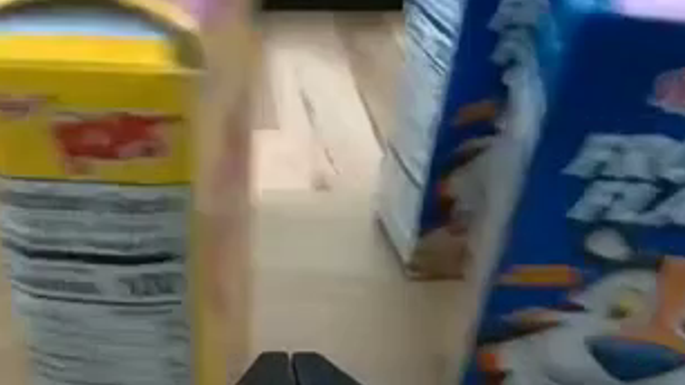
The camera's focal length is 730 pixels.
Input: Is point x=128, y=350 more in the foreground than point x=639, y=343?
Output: Yes.
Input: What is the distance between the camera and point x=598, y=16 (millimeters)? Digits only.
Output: 136
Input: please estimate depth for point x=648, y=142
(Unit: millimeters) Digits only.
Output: 146
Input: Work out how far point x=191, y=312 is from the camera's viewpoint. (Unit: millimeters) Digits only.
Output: 136
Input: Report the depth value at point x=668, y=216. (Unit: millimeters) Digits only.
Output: 154
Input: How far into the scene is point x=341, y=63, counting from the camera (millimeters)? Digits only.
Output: 540
